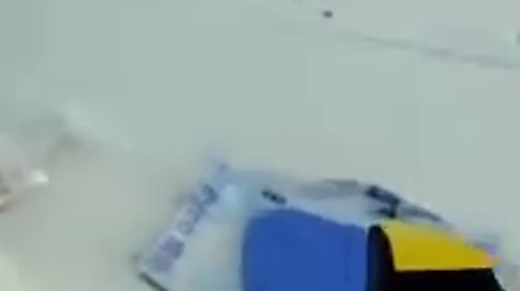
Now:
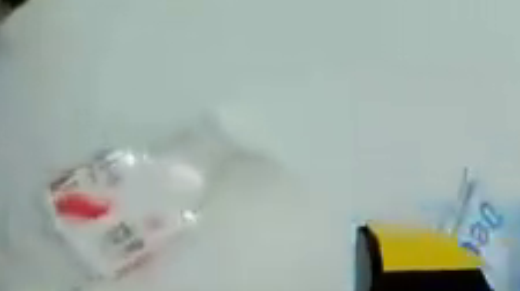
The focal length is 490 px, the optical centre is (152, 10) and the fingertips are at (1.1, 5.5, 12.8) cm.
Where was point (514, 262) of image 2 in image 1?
[244, 204]
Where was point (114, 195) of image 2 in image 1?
out of view
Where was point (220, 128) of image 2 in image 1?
[69, 125]
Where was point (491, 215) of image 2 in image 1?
[226, 174]
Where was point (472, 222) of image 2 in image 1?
[215, 177]
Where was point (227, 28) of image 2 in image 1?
[82, 61]
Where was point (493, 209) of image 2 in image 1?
[228, 170]
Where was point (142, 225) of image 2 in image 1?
[9, 175]
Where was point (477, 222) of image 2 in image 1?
[219, 178]
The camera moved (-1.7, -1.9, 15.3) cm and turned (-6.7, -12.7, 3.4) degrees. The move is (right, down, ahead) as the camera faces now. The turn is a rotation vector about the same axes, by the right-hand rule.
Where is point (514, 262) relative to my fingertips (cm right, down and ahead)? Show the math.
Match in image 1: (244, 204)
Lens distortion: too large to triangulate
Depth by eye ≈ 14.4 cm
Right of the camera ≈ 15.3 cm
Down from the camera ≈ 10.7 cm
From the fingertips = (right, down, depth) − fingertips = (15.3, 10.7, 14.4) − (1.1, 5.5, 12.8) = (14.2, 5.2, 1.6) cm
Between the fingers? no
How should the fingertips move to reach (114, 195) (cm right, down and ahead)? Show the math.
Match in image 1: out of view, so can't triangulate
Depth by eye ≈ 22.8 cm
Right of the camera ≈ -1.9 cm
Down from the camera ≈ 9.1 cm
From the fingertips = (right, down, depth) − fingertips = (-1.9, 9.1, 22.8) − (1.1, 5.5, 12.8) = (-3.0, 3.6, 10.0) cm
Between the fingers? no
